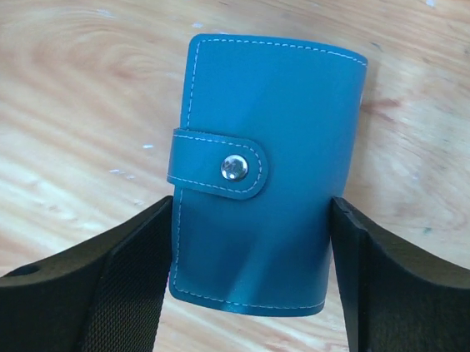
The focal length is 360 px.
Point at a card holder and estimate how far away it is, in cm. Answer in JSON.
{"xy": [263, 135], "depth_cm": 12.9}
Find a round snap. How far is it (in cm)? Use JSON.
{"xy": [234, 166], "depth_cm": 12.6}
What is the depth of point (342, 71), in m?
0.14
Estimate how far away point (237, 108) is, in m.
0.13
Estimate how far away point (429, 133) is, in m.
0.17
